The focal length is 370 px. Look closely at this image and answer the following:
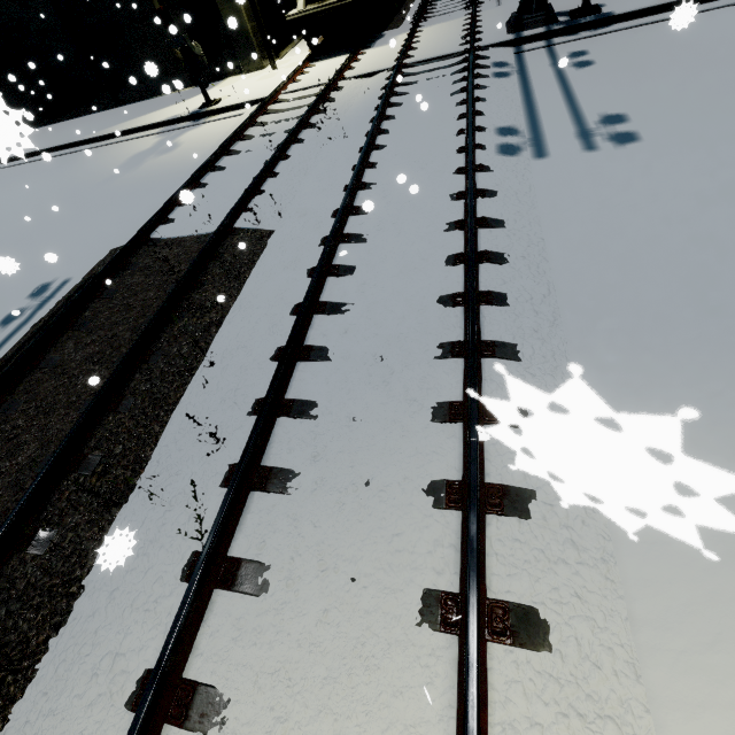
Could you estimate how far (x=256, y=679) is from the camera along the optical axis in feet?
8.40

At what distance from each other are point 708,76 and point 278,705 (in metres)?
11.3

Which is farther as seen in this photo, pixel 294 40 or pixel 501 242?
pixel 294 40

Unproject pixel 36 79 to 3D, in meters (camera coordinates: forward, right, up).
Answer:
(17.67, -15.93, 13.83)

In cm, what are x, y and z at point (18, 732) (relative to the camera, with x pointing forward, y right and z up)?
(275, -261, -273)

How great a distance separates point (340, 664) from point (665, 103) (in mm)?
9701

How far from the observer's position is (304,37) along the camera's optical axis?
13867 millimetres

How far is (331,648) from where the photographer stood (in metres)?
2.58

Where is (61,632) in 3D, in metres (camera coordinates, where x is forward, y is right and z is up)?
(3.18, -2.64, -2.29)

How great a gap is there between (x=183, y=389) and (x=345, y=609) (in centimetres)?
338

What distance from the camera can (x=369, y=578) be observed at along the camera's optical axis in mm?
2795

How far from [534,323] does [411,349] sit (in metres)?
1.37

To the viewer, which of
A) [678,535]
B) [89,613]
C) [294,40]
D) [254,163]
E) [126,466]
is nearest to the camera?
[678,535]

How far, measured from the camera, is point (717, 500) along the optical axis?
276 cm

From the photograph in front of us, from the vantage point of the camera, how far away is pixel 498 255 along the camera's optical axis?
480cm

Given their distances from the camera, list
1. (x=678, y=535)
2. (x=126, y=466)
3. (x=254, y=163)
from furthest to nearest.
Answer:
1. (x=254, y=163)
2. (x=126, y=466)
3. (x=678, y=535)

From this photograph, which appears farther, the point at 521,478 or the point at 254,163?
the point at 254,163

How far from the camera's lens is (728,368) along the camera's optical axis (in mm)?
3375

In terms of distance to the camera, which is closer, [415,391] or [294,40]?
[415,391]

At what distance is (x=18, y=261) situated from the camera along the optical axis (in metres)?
8.99

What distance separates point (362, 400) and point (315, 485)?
0.98 metres

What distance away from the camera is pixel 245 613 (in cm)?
285

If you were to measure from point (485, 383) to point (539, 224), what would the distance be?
9.81ft
